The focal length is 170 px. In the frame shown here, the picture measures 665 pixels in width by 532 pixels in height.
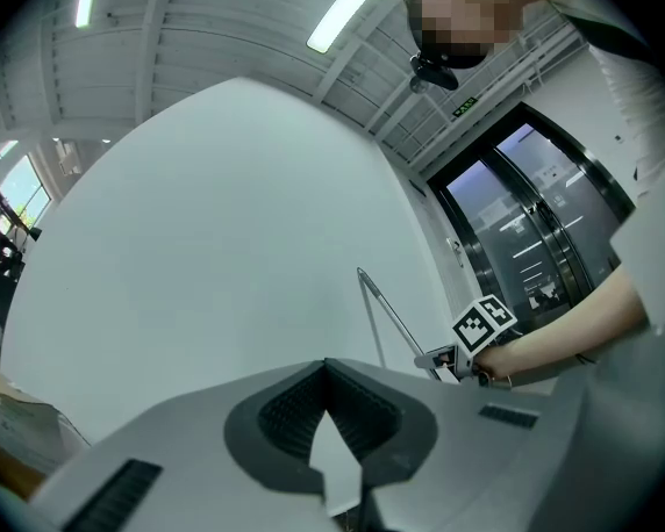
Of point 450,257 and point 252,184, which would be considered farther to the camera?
point 450,257

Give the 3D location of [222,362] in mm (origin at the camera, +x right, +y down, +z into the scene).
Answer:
(-195, 172, 253)

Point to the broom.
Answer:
(401, 328)

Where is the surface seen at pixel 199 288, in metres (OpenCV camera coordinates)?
(-0.257, 0.042, 0.287)

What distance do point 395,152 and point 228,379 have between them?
2849 mm

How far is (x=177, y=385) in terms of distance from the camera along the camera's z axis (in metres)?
0.19

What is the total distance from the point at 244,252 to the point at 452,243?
188.1 cm

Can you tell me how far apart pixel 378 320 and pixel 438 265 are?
0.86 meters

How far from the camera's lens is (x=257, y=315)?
330mm

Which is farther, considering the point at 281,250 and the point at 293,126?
the point at 293,126

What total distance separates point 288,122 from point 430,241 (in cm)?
124.1

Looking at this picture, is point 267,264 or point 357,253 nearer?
point 267,264

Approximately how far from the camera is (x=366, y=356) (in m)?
0.43

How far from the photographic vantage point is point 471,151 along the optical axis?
186.7 cm

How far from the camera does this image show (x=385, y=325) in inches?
20.44

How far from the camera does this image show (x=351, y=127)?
5.053 ft

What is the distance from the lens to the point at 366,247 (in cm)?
64.7

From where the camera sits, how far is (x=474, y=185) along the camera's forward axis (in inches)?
73.47
